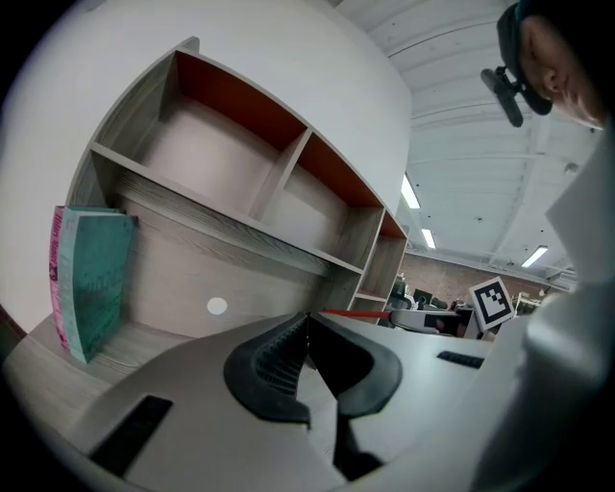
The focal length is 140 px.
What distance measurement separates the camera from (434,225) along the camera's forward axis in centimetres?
301.0

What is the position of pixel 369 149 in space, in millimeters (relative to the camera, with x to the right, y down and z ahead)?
(268, -403, 525)

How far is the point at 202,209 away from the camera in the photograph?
0.846 ft

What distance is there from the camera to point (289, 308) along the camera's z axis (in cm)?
43.9

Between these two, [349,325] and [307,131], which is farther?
[307,131]

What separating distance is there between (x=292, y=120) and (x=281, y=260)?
0.324 meters

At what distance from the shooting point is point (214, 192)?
280 mm

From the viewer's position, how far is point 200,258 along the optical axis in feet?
0.930

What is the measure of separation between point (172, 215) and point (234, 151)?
19.7 centimetres

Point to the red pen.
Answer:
[351,312]

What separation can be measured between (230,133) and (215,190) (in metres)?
0.143

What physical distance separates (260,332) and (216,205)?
0.179m

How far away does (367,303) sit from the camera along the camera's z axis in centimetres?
58.5

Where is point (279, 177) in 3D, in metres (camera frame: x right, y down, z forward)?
(-0.047, -0.115, 0.235)

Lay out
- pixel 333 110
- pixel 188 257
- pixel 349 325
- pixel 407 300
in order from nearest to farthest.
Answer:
pixel 349 325 < pixel 188 257 < pixel 333 110 < pixel 407 300

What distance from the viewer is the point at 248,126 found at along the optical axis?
0.892 feet

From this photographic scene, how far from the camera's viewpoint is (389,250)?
59.2 cm

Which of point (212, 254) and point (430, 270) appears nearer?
point (212, 254)
